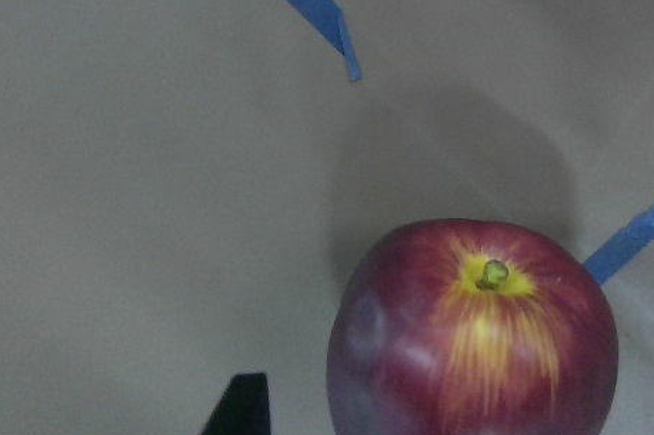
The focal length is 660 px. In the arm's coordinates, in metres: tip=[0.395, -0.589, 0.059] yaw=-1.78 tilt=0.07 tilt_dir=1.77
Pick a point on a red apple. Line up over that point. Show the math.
Red apple: at (473, 347)
Spot straight below the gripper: (465, 385)
Gap right in the picture ~ 0.002 m
Gap up in the picture ~ 0.011 m
Picture right, in the arm's axes = (cos(yaw), sin(yaw)) = (cos(-1.78), sin(-1.78)) = (-0.208, -0.978)
Picture up, in the arm's axes = (-sin(yaw), cos(yaw)) = (0.978, -0.208)
Move = gap right * picture right + gap up * picture up = 0.002 * (-0.208, -0.978) + 0.011 * (0.978, -0.208) = (0.010, -0.004) m
Goal = tip + move = (0.395, -0.589) + (0.010, -0.004) = (0.405, -0.593) m
Length of the move = sqrt(0.010**2 + (-0.004)**2) = 0.011 m
Lined up before moving (within 0.02 m)? 0.011 < 0.02, so yes
